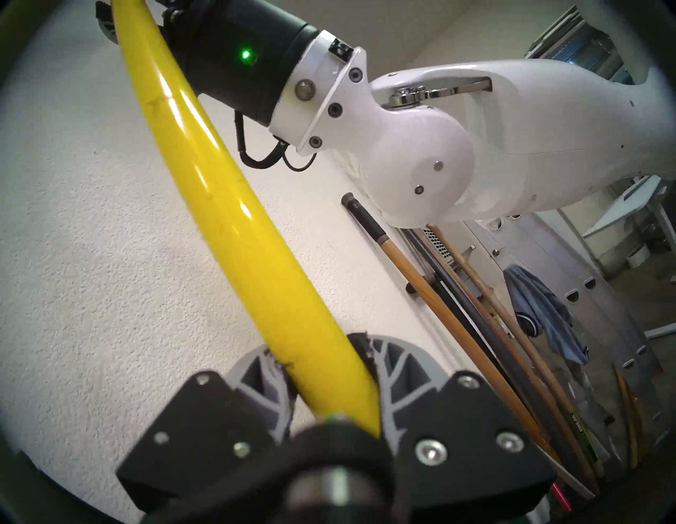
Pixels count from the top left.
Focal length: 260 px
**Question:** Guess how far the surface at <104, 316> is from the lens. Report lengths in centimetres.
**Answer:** Looks like 18.1 centimetres.

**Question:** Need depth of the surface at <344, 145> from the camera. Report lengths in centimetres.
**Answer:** It's roughly 15.2 centimetres from the lens.

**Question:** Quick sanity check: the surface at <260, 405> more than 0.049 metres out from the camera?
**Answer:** yes

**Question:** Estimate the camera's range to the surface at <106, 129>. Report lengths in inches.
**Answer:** Approximately 11.2 inches.

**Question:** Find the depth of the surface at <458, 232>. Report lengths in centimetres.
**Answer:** 280.0 centimetres.

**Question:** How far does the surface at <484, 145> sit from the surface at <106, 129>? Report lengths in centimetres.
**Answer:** Just about 44.2 centimetres.

